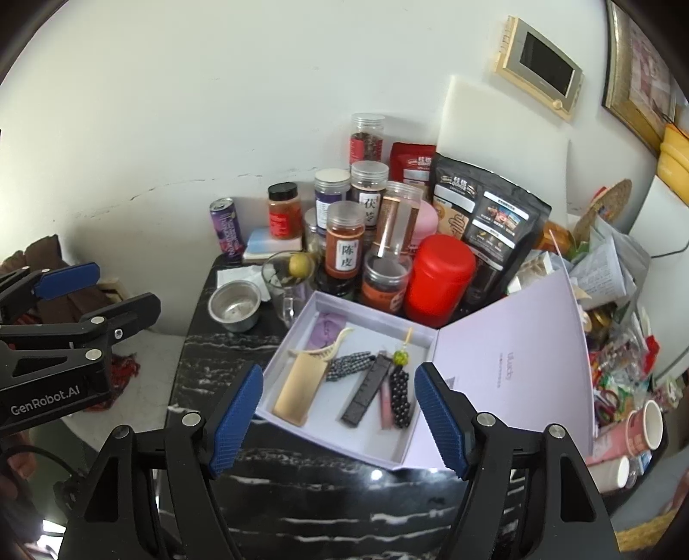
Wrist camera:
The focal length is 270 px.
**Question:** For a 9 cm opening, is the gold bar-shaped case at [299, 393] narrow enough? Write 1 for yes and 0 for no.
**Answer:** 1

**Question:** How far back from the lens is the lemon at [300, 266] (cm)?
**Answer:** Around 50.5 cm.

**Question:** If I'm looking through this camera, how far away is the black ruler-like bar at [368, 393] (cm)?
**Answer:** Around 36.2 cm.

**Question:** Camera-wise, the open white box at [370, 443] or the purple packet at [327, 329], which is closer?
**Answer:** The open white box.

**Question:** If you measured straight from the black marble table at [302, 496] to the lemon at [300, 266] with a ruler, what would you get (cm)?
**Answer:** Around 39.7 cm.

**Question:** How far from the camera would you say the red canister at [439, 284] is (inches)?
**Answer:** Around 15.5 in.

